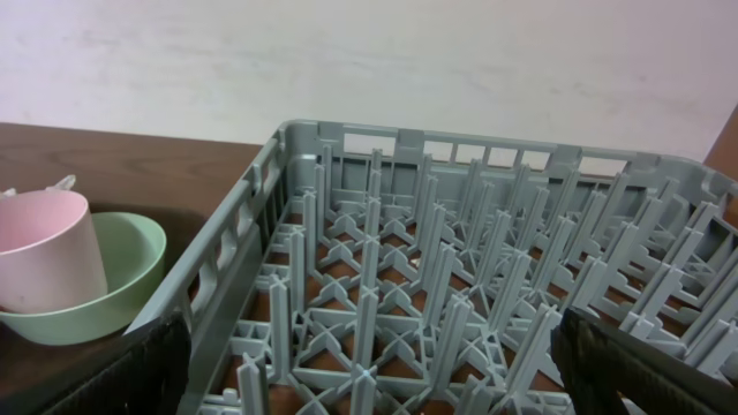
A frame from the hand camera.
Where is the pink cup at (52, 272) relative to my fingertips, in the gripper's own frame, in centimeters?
20.3 centimetres left, 6.7 centimetres down and 12.6 centimetres forward
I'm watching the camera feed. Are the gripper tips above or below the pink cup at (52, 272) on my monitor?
Below
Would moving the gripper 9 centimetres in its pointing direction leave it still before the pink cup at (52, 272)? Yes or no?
Yes
